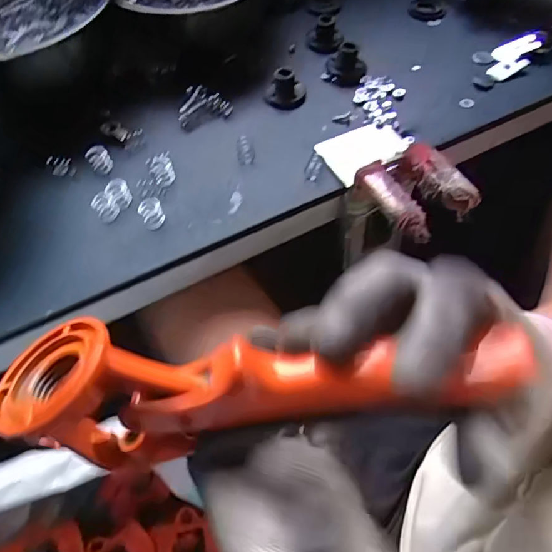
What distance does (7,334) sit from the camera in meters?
0.334

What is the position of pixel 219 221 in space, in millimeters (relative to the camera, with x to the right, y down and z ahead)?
(-47, -47, 374)

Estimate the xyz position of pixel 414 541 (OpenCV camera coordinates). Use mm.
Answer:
(93, 179, 308)

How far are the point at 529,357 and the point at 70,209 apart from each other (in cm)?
36.8

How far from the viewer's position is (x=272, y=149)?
16.37 inches

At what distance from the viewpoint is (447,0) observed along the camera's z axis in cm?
52.7

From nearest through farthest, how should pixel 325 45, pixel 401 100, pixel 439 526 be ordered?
pixel 439 526, pixel 401 100, pixel 325 45

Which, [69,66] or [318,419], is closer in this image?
[318,419]

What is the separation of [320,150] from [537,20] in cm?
29.3

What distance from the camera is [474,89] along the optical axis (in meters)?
0.450

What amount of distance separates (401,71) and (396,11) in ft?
0.361

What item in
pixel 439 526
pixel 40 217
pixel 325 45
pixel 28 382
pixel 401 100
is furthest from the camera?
pixel 325 45

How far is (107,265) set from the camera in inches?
14.15

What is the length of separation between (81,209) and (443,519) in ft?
1.232

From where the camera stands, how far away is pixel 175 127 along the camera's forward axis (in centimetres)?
43.0

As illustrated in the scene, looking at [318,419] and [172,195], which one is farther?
[172,195]

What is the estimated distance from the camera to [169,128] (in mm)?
428

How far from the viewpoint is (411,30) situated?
505 millimetres

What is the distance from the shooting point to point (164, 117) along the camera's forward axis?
0.436 m

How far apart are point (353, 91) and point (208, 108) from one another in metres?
0.149

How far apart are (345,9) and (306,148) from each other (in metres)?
0.248

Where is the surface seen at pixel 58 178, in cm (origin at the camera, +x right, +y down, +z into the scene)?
(-19.9, -9.0, 40.5)

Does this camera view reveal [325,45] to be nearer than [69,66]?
No
